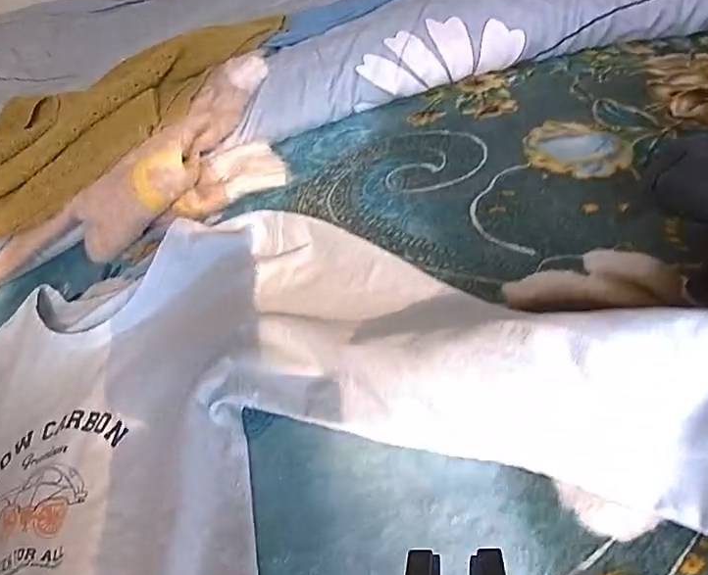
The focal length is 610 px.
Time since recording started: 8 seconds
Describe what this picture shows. A white long-sleeved top with a printed front is spread out on a teal floral fabric, with a mustard-coloured knit and a pale blue-grey cloth behind it and two dark gripper tips at the bottom edge.
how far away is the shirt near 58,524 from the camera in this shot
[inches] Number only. 11.3
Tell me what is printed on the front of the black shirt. The shirt is white rather than black, and its front has lettering including "CARBON" and a drawing of a car.
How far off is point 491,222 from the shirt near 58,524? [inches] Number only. 12.0
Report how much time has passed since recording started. 8 seconds have passed since recording started.
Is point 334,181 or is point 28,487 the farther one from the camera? point 334,181
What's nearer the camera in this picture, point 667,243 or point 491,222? point 667,243
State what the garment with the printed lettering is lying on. It is lying on a teal patterned cloth with flowers and swirls.
